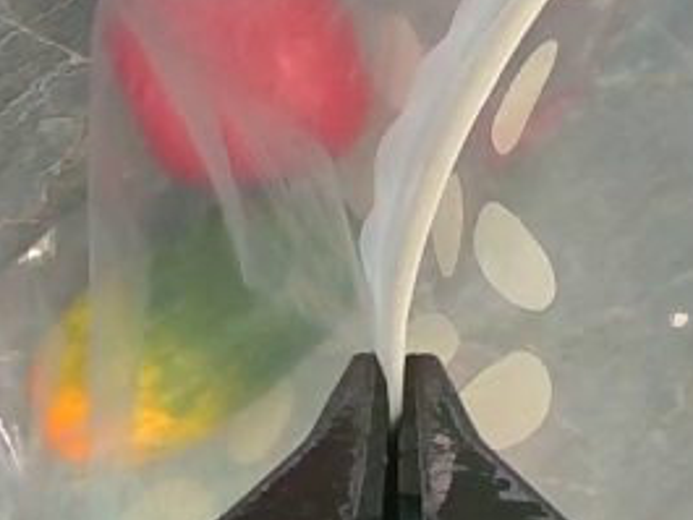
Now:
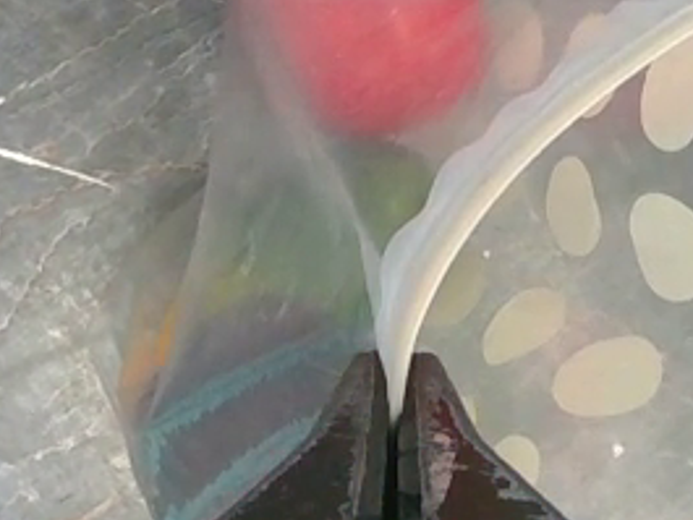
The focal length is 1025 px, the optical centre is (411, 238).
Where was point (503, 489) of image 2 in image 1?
on the gripper
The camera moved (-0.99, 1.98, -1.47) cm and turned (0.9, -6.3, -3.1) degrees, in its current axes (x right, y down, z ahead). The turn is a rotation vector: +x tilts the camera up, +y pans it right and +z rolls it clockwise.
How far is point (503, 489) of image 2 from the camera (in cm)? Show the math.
In image 1: it moves with the camera, so can't triangulate
Depth ≈ 9.4 cm
